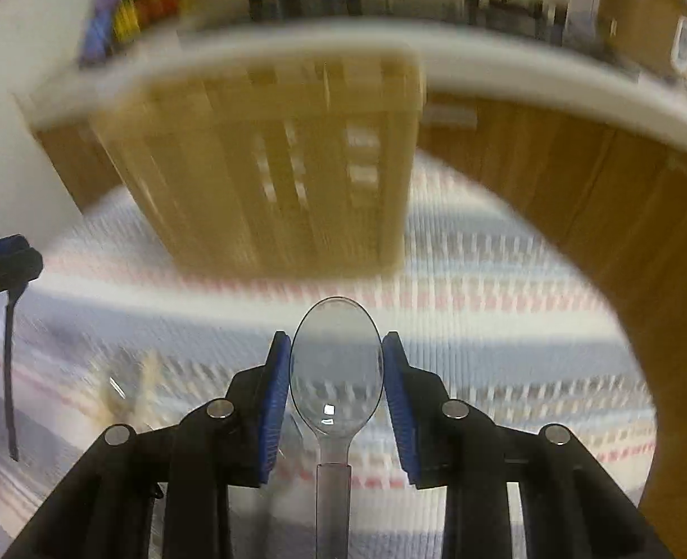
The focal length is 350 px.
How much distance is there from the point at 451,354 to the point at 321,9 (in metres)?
0.556

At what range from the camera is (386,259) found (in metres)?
0.245

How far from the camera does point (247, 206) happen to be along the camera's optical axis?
0.653 feet

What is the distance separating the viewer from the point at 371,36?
328 millimetres

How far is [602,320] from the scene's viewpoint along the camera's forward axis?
0.231 metres

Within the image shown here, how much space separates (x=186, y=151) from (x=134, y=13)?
0.710 meters

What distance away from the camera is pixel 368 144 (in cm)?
16.1

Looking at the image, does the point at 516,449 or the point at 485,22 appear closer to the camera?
the point at 516,449

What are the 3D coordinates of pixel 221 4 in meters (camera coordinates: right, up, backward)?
(-0.341, 0.762, -0.695)

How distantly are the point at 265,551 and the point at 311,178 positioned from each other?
0.726 feet

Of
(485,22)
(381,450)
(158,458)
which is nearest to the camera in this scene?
(158,458)

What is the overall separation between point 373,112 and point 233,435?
0.458 ft

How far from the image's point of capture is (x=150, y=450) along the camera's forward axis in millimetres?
68

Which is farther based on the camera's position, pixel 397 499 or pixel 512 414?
pixel 512 414

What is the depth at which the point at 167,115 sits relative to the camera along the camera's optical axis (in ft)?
0.465

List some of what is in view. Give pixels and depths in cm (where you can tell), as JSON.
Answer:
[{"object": "mat", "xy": [509, 345], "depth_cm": 22.8}, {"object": "clear plastic spoon", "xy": [335, 374]}]

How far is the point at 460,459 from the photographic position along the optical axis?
6.6cm

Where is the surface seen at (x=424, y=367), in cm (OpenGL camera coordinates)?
(5.5, -6.0, -22.4)
